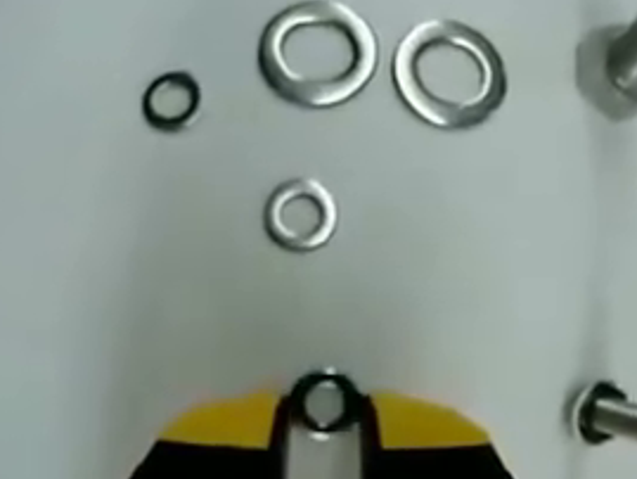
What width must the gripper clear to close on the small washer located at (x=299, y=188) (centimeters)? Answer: About 1.8 centimeters
